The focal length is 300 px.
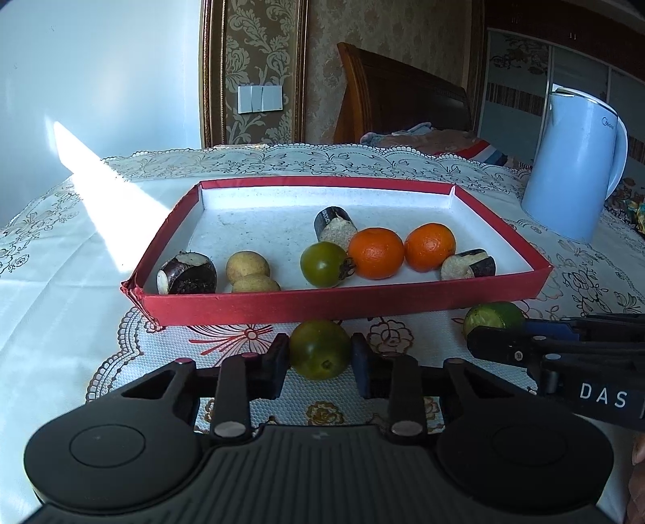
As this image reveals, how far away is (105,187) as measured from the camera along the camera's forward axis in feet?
1.32

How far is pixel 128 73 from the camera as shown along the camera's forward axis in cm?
55.9

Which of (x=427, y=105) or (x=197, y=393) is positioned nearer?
(x=197, y=393)

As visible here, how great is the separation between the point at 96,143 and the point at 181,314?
2.517 ft

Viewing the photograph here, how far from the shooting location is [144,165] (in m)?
0.49

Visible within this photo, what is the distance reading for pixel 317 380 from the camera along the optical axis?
14.5 cm

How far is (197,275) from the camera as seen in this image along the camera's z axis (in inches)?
6.80

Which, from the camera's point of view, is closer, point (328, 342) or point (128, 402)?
point (128, 402)

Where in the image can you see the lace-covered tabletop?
[60, 282]

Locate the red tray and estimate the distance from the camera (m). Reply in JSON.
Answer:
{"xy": [338, 308], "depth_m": 0.181}

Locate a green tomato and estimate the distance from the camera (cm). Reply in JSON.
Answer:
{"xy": [319, 349], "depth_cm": 13.7}

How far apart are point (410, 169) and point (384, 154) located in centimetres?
8.5

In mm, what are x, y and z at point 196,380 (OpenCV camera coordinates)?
(-41, 38, 91)

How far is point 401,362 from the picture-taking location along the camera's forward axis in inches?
3.81

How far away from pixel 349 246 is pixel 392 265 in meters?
0.04

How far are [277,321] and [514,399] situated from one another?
0.474 ft

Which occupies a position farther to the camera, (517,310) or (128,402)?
(517,310)

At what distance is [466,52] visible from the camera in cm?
194.4

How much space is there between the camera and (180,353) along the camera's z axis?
16.3 centimetres

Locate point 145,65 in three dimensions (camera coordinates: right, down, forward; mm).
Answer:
(-467, -546, 577)

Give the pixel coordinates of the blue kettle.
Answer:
(572, 177)
